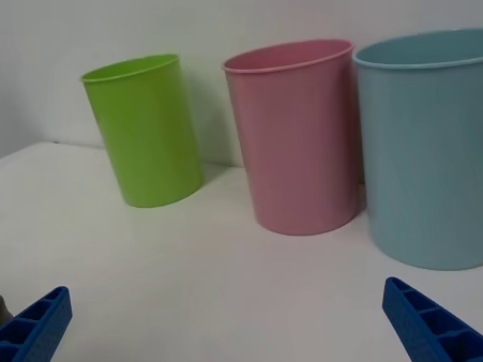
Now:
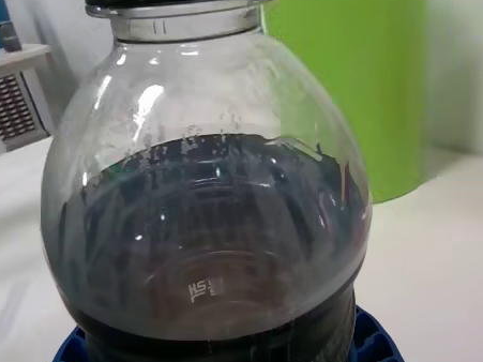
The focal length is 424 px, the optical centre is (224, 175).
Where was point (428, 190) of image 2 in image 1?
[205, 189]
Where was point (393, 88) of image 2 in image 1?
[169, 131]
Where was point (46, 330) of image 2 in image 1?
out of view
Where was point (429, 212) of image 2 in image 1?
[202, 201]
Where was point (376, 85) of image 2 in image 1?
[158, 130]
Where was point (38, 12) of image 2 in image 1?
out of view
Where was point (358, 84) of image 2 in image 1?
[147, 130]
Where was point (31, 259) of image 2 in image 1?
out of view
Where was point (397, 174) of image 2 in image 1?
[183, 181]
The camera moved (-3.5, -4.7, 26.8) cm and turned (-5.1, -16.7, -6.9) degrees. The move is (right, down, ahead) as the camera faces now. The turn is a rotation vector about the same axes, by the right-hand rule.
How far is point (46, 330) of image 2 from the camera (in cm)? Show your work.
In image 1: out of view, so can't triangulate
Depth by eye ≈ 36.4 cm
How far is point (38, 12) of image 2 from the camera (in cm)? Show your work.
In image 1: out of view, so can't triangulate
Depth by eye ≈ 190.1 cm
